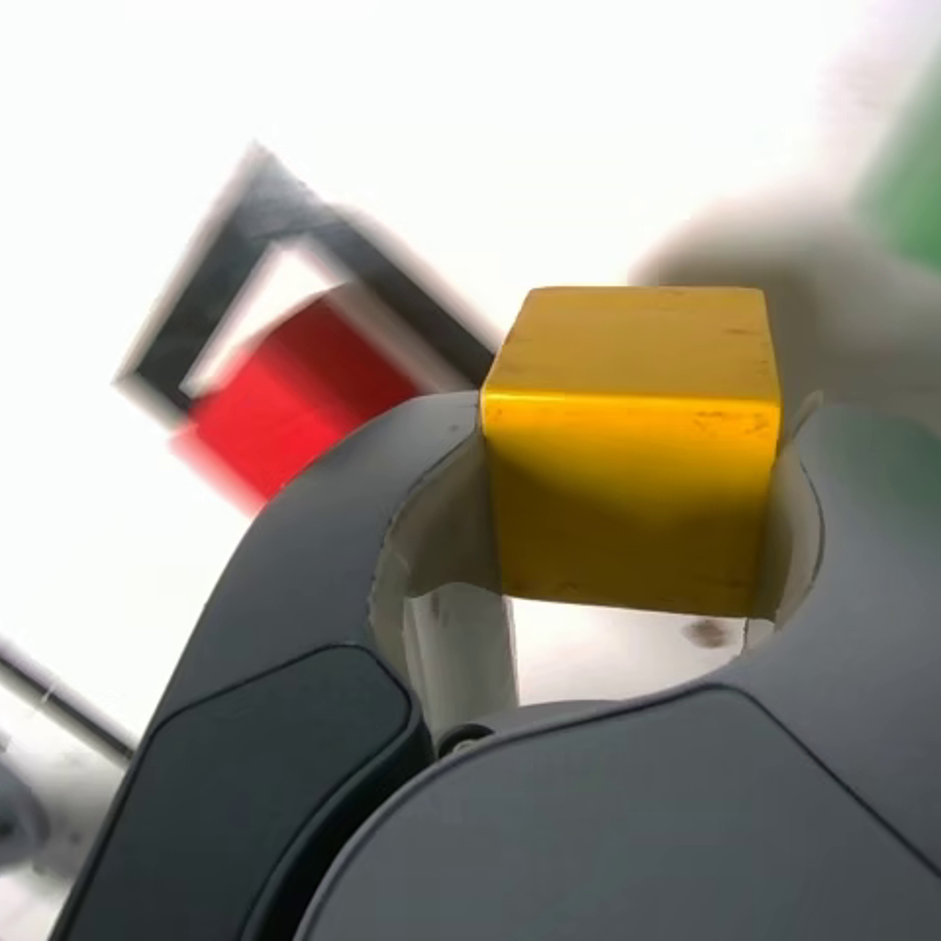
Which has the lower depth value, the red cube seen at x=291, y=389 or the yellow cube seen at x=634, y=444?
the yellow cube
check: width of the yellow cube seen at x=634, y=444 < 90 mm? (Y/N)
Y
